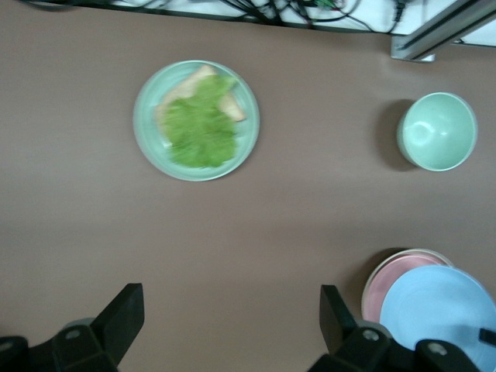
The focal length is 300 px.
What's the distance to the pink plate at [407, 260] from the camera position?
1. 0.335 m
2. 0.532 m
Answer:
2.
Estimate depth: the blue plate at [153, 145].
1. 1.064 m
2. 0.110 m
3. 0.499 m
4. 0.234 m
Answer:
3.
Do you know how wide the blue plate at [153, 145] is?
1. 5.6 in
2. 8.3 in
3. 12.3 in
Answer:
2.
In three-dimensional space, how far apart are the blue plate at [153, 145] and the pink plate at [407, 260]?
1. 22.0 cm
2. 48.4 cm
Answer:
2.
